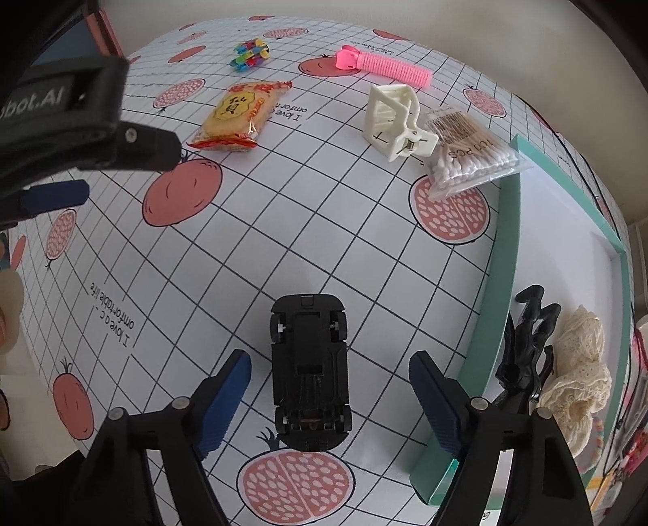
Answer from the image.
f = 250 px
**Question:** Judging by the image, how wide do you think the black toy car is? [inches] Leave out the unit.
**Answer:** 1.3

